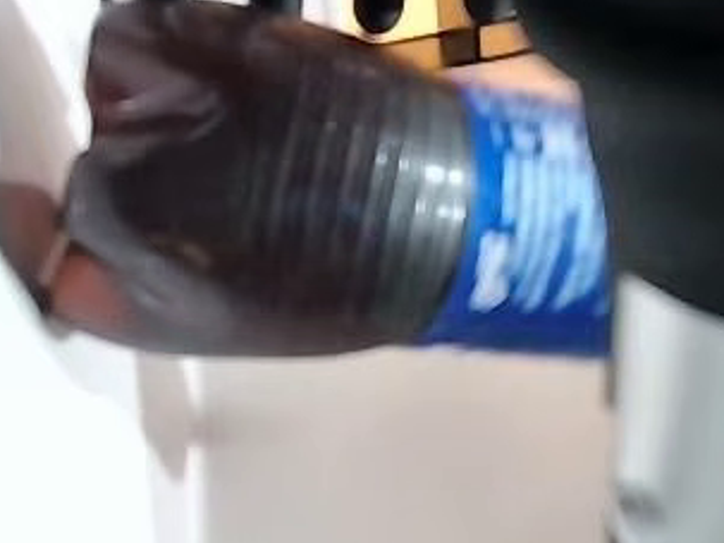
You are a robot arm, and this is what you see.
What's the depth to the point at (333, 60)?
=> Estimated at 117 mm.
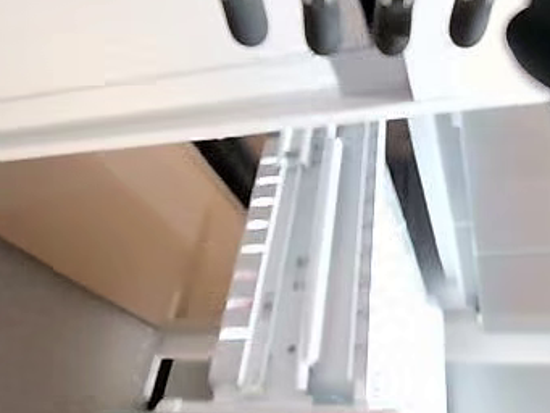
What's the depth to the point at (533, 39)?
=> Estimated at 63 mm.
